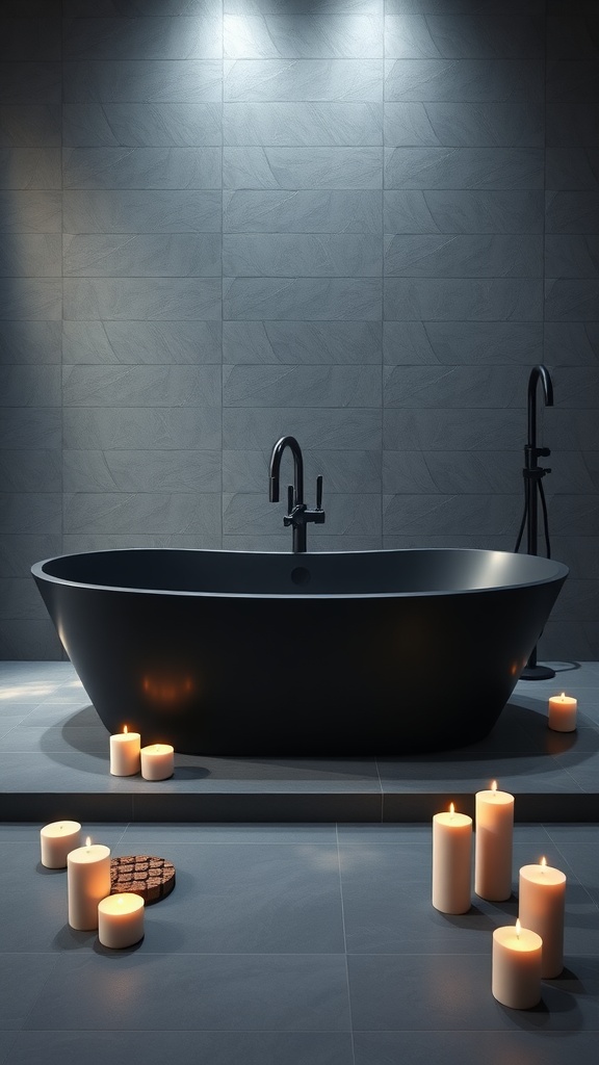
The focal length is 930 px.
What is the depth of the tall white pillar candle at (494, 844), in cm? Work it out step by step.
Edge pixels: (494, 788), (494, 902)
Real size ≈ 24.6 cm
Apparent size = 902 − 788 = 114 px
Distance = focal length × real size / apparent size = 930 × 24.6 / 114 = 200.7 cm
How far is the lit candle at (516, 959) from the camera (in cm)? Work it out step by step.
Edge pixels: (517, 919), (517, 1009)
Real size ≈ 15.5 cm
Apparent size = 1009 − 919 = 90 px
Distance = focal length × real size / apparent size = 930 × 15.5 / 90 = 160.2 cm
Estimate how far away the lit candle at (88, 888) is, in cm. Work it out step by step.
Edge pixels: (89, 844), (89, 931)
Real size ≈ 17.6 cm
Apparent size = 931 − 844 = 87 px
Distance = focal length × real size / apparent size = 930 × 17.6 / 87 = 188.1 cm
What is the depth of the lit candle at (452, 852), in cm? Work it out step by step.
Edge pixels: (452, 803), (450, 915)
Real size ≈ 23.5 cm
Apparent size = √((452 − 450)² + (915 − 803)²) = 112 px
Distance = focal length × real size / apparent size = 930 × 23.5 / 112 = 195.1 cm
